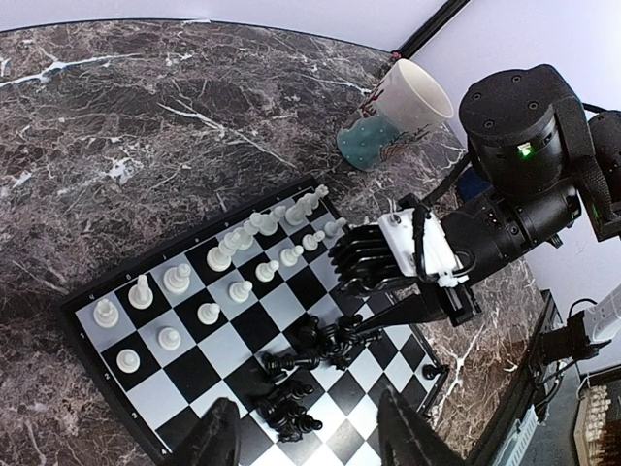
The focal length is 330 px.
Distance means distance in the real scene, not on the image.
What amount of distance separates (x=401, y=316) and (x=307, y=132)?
0.898ft

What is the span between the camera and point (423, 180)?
1.707 feet

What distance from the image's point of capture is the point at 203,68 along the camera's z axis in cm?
36.8

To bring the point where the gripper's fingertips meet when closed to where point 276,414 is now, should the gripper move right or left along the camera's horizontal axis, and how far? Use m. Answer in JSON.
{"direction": "left", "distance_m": 0.022}

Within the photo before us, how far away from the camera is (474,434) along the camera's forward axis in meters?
0.35

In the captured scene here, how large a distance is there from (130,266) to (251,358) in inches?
4.49

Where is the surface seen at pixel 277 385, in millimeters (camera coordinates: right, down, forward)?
(-20, 117, 240)

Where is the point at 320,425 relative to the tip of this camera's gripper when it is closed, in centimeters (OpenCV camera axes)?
(1.1, 8.8, 12.8)

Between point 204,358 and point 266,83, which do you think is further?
point 266,83

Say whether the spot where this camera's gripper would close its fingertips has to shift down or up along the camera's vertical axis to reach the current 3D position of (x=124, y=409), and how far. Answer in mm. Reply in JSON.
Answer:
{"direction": "down", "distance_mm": 62}

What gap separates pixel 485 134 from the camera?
6.02 inches

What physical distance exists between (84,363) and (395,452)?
0.20 m

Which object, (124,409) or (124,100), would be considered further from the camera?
(124,100)

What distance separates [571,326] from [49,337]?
73.5 centimetres

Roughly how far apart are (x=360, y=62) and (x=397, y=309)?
1.799ft

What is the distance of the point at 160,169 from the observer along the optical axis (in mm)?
285

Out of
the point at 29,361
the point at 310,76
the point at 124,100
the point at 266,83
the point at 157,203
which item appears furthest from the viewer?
the point at 310,76

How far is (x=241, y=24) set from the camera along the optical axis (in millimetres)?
487

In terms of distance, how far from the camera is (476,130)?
15.9 centimetres

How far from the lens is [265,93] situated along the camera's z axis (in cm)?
40.6

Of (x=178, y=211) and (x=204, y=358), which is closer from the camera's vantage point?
(x=204, y=358)

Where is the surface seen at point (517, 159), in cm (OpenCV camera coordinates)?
(11.6, -4.0, 15.1)

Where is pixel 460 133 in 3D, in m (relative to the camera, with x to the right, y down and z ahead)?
(0.382, -0.243, 0.719)

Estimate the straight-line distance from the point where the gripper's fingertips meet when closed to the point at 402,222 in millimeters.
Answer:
117

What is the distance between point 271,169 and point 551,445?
2.351ft

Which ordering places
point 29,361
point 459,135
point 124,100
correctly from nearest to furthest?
point 29,361 → point 124,100 → point 459,135

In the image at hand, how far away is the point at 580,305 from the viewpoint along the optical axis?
2.006 ft
